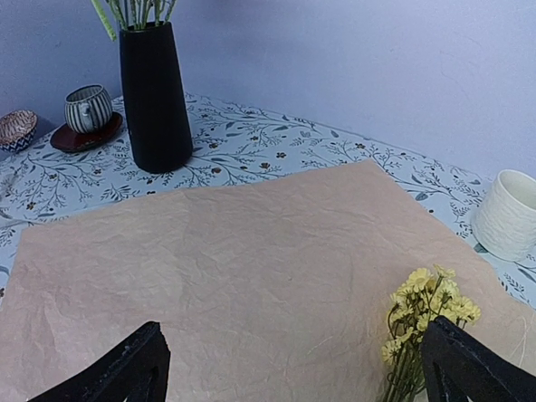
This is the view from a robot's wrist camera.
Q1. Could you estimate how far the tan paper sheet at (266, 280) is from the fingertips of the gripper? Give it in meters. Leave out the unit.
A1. 0.214

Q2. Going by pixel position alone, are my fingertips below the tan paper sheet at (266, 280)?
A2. yes

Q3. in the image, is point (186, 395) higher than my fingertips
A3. no

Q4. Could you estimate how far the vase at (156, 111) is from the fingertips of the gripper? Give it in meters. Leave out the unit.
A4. 0.371

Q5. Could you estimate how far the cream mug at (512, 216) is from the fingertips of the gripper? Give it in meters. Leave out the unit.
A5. 0.335

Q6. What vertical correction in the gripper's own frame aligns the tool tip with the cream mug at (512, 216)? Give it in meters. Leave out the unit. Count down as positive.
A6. 0.078

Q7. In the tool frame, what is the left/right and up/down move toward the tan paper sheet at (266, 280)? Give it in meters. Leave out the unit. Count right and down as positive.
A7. (-0.025, 0.130)

